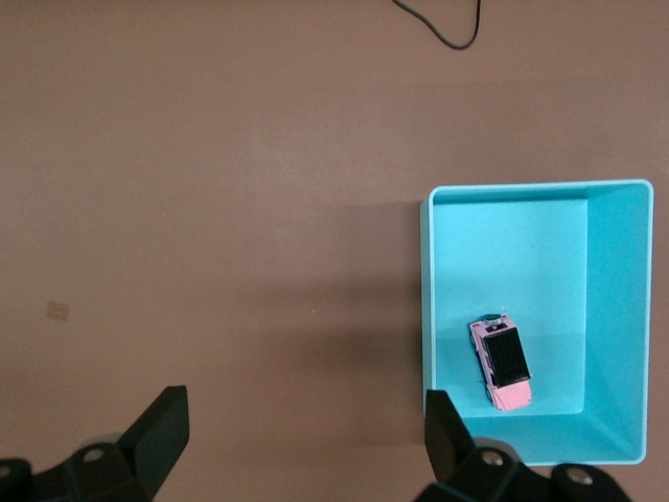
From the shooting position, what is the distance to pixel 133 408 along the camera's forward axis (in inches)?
21.97

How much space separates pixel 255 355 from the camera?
21.63 inches

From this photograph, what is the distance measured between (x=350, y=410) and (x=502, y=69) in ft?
1.62

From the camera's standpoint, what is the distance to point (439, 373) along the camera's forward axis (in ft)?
1.80

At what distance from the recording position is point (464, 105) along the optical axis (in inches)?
20.54

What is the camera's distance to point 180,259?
54.2 cm

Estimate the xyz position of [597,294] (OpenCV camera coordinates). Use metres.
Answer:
(0.334, 0.054, 0.515)

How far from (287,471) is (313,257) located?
30.1 cm

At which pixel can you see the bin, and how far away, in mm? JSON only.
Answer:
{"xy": [612, 314], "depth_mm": 491}

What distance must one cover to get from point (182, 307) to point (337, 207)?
0.25 meters

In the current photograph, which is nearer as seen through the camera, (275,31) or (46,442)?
(275,31)

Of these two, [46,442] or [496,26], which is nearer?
[496,26]

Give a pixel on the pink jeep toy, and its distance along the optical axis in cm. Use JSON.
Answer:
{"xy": [500, 363], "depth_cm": 49.4}

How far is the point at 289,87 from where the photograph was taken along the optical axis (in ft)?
1.72

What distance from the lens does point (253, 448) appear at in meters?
0.56

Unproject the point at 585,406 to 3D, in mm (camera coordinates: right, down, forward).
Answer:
(340, 210, 547)

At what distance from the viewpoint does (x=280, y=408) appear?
1.818 ft

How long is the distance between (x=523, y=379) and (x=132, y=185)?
1.838 feet
